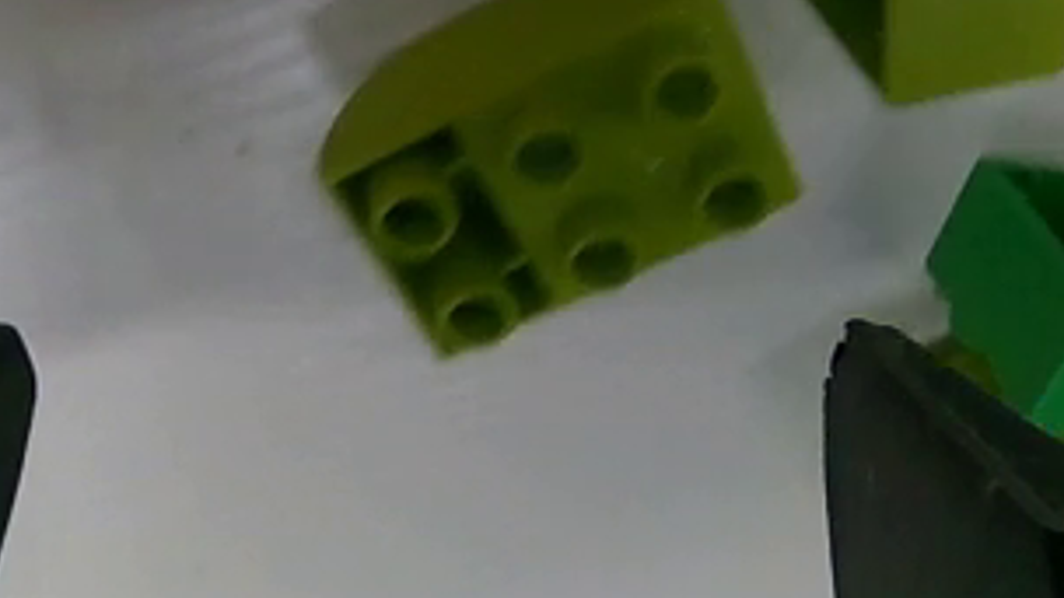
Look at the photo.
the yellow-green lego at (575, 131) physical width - 2 inches.
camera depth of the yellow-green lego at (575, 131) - 6 inches.
